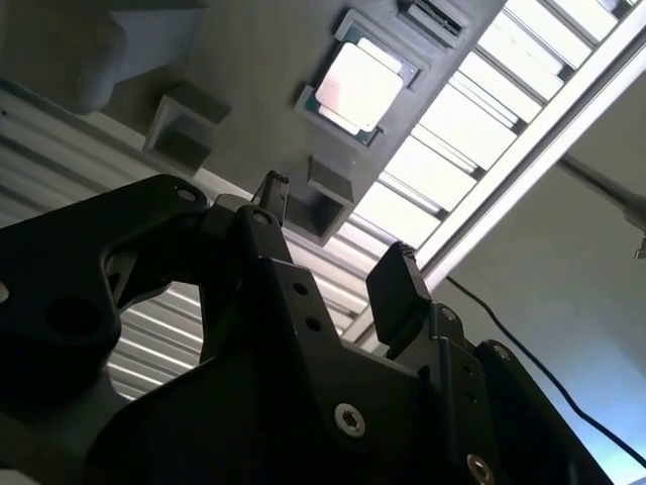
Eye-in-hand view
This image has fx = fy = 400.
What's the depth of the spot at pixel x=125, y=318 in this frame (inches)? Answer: approx. 14.2 in
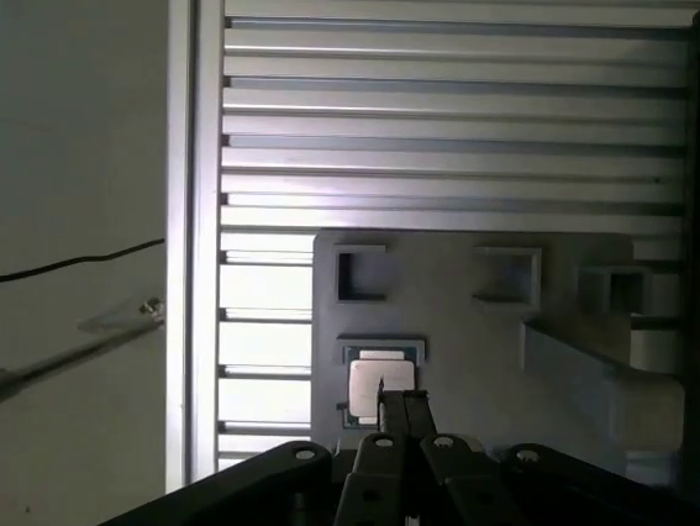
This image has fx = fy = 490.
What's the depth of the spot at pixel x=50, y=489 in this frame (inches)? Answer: approx. 48.4 in
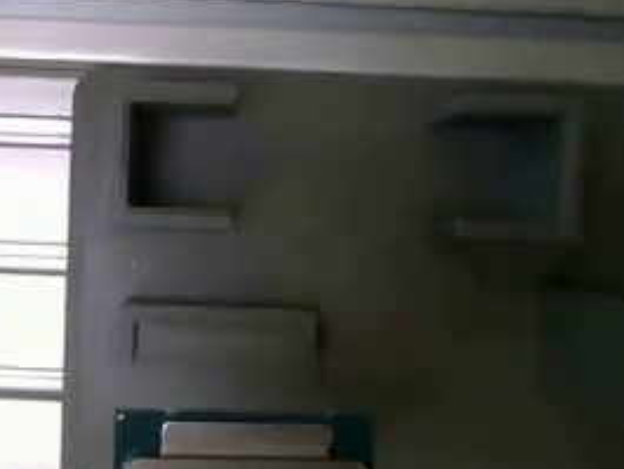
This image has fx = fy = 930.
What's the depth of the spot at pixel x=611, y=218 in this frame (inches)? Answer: approx. 12.0 in
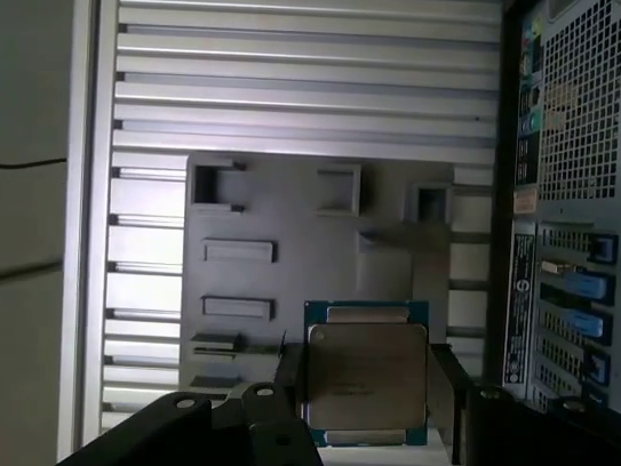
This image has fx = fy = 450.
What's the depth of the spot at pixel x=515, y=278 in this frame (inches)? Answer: approx. 13.8 in
